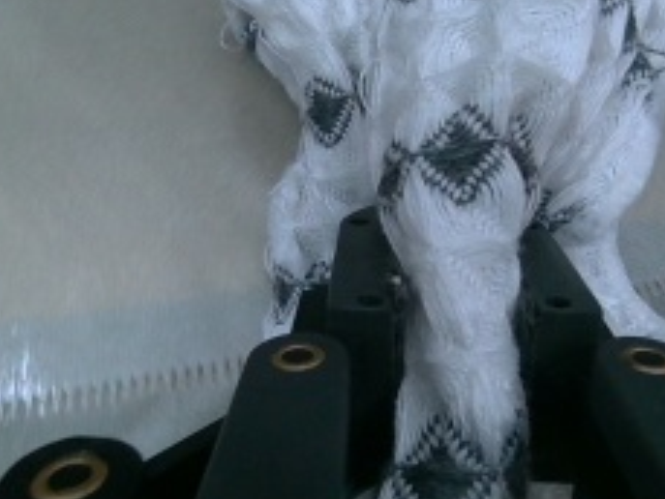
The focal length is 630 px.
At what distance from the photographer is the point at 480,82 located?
80mm

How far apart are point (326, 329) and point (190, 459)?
21 millimetres

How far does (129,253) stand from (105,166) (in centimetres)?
2.1

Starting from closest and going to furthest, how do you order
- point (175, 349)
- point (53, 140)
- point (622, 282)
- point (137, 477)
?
point (137, 477), point (622, 282), point (175, 349), point (53, 140)

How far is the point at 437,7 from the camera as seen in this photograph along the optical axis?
0.083m

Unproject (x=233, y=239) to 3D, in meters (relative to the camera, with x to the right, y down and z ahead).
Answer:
(-0.019, -0.002, 0.124)

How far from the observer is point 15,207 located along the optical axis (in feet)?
0.422

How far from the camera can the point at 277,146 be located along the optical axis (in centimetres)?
13.4

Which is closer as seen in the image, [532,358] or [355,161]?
[532,358]

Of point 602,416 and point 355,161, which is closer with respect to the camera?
point 602,416

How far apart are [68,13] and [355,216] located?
9.9cm

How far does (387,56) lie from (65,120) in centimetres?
8.2

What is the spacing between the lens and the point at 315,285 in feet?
0.308

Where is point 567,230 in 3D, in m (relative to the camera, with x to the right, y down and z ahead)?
(0.036, -0.003, 0.094)

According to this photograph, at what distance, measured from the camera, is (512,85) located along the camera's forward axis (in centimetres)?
8.0

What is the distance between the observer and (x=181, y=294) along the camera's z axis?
0.392ft

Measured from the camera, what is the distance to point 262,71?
0.141 m

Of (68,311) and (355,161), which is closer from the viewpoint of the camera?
(355,161)

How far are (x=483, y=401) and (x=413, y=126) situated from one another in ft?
0.117

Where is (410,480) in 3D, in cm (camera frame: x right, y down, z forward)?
(0.9, 2.7, 7.5)

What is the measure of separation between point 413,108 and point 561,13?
2.4 centimetres

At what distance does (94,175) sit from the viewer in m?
0.131

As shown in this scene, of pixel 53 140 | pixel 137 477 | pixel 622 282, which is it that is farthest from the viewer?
pixel 53 140
